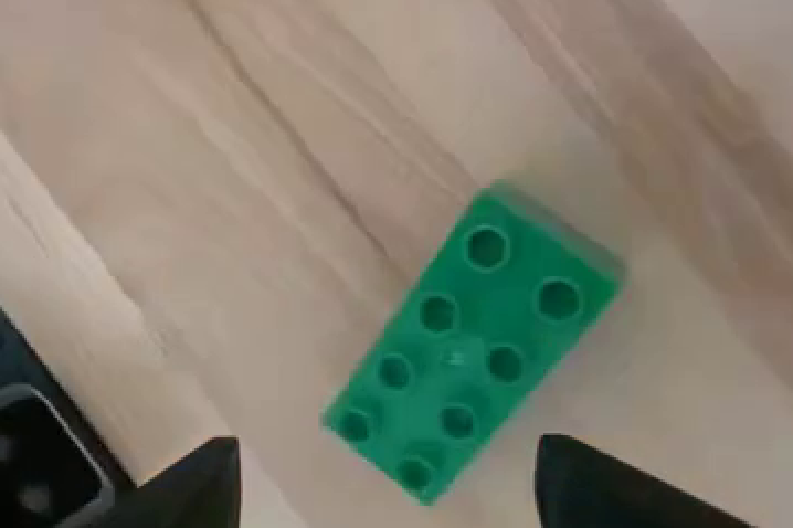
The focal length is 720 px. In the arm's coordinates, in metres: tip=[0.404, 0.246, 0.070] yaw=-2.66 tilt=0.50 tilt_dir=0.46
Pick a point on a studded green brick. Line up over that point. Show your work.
Studded green brick: at (473, 343)
Spot straight below the gripper: (474, 365)
Gap right in the picture ~ 0.000 m
Gap up in the picture ~ 0.004 m
Picture right, in the arm's axes = (cos(yaw), sin(yaw)) = (cos(-2.66), sin(-2.66)) = (-0.886, -0.463)
Picture up, in the arm's axes = (-sin(yaw), cos(yaw)) = (0.463, -0.886)
Move = gap right * picture right + gap up * picture up = 0.000 * (-0.886, -0.463) + 0.004 * (0.463, -0.886) = (0.002, -0.004) m
New position = tip + move = (0.404, 0.246) + (0.002, -0.004) = (0.406, 0.242) m
Length of the move = sqrt(0.002**2 + (-0.004)**2) = 0.004 m
Lined up already (within 0.02 m)? 0.004 < 0.02, so yes
